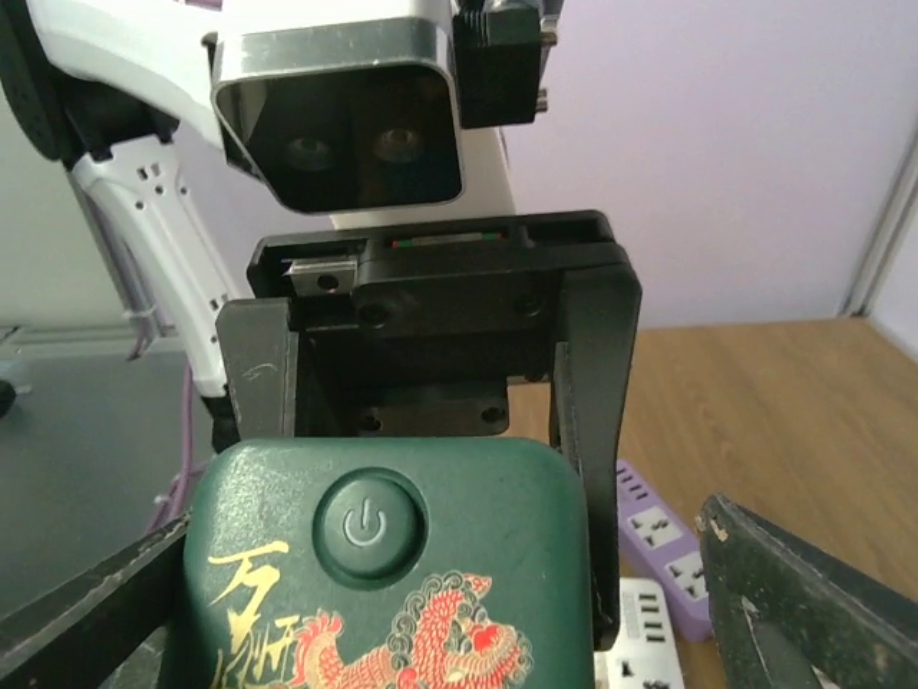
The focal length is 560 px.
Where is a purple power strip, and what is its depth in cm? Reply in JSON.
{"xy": [657, 544], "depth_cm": 45.2}
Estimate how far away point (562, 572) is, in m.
0.072
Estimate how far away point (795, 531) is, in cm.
49.2
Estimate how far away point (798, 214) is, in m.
0.731
